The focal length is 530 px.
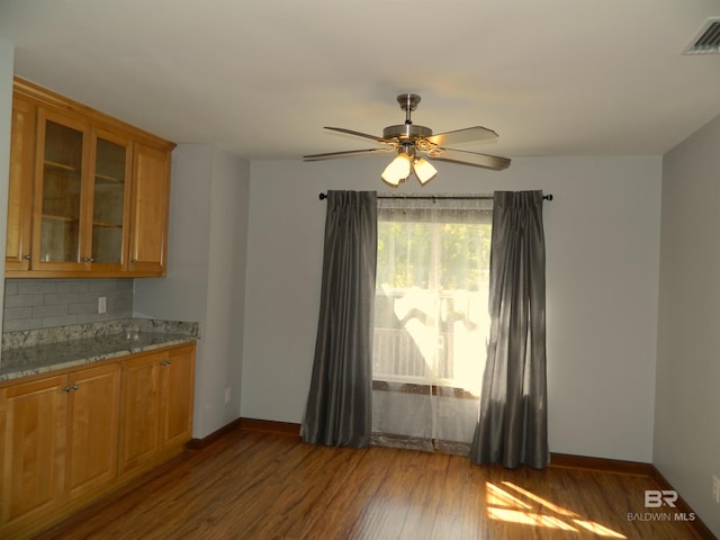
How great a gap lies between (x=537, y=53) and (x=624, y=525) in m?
2.80

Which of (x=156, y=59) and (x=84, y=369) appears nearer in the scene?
(x=156, y=59)

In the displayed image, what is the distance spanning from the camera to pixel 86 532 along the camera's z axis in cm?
287

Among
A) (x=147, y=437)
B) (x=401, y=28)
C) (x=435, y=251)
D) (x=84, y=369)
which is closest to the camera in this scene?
(x=401, y=28)

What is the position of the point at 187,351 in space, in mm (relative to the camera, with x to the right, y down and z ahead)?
(-1347, 636, 4105)

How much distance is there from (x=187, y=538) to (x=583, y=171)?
3.77 metres

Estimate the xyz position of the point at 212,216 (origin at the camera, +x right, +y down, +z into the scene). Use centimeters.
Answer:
(-119, -43, 423)

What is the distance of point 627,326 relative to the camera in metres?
4.09

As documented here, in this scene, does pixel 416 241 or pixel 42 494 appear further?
pixel 416 241

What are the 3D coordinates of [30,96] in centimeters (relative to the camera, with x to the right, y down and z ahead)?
(-181, -96, 289)

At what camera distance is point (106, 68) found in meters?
2.62

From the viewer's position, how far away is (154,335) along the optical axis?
417 cm

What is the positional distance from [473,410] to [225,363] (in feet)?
6.96

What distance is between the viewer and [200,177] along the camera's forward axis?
167 inches

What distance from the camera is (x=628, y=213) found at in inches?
162

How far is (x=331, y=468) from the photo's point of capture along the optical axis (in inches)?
156

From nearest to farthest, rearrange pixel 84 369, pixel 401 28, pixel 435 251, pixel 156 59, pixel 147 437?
pixel 401 28
pixel 156 59
pixel 84 369
pixel 147 437
pixel 435 251

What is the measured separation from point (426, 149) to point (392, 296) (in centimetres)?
194

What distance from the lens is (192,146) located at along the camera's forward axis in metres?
4.25

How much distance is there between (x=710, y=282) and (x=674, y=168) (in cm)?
108

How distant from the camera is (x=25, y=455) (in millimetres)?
2674

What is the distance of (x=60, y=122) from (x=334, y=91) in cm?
165
